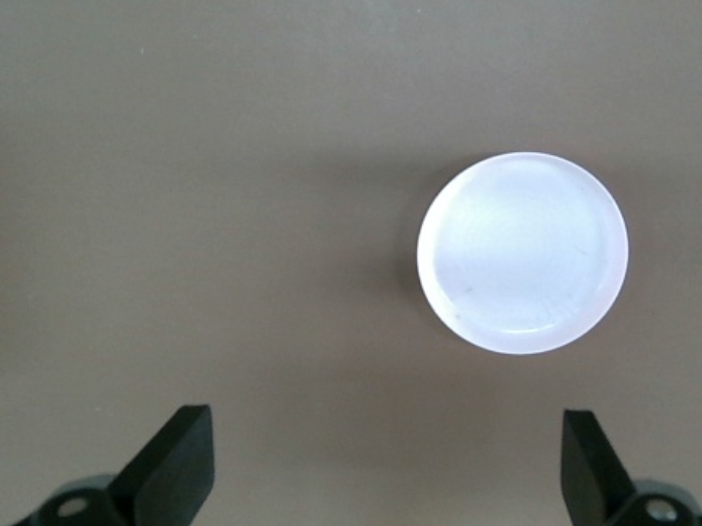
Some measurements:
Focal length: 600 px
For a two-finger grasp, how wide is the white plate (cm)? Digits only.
18.6

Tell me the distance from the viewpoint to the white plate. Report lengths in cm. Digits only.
53.9

